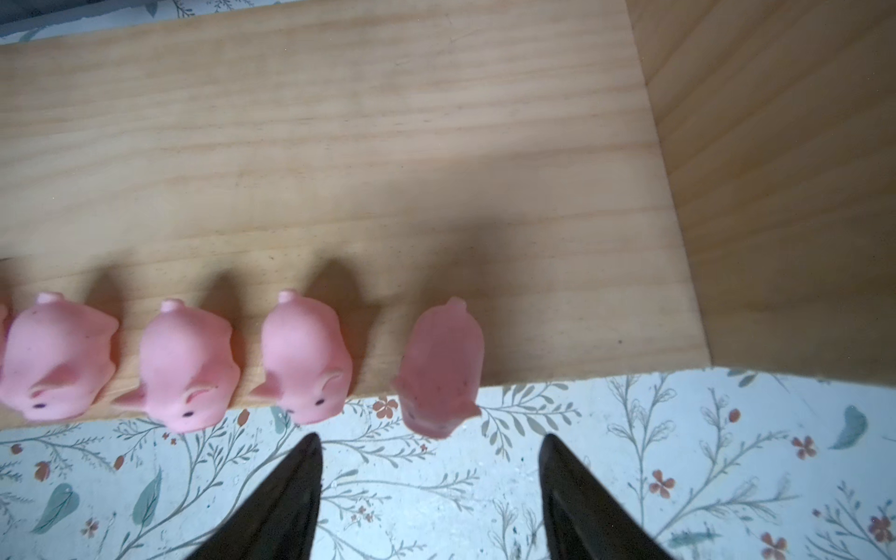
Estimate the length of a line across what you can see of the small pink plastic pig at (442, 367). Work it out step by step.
Actual size ≈ 2.9 cm
Edge pixels: (401, 365), (481, 370)
Apparent size = √((481 - 401)² + (370 - 365)²) = 80 px
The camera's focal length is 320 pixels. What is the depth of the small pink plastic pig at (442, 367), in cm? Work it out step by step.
Distance = focal length · actual size / apparent size = 320 · 2.9 / 80 = 11.6 cm
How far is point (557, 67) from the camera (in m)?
0.158
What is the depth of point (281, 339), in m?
0.117
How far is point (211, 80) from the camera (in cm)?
16.9
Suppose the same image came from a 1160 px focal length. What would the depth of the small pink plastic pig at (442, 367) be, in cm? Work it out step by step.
Distance = focal length · actual size / apparent size = 1160 · 2.9 / 80 = 42.0 cm
